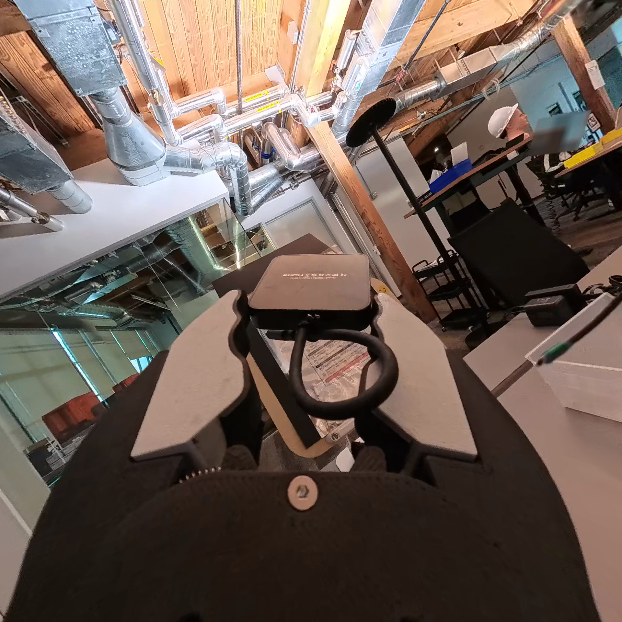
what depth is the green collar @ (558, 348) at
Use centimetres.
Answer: 41.6 cm
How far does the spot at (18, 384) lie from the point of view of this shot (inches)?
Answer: 129.7 in
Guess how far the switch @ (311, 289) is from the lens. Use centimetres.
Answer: 13.0 cm
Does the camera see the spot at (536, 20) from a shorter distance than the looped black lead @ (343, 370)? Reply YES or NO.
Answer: NO
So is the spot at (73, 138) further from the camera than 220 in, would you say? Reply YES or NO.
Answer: NO
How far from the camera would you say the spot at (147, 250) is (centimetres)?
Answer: 397.4 cm
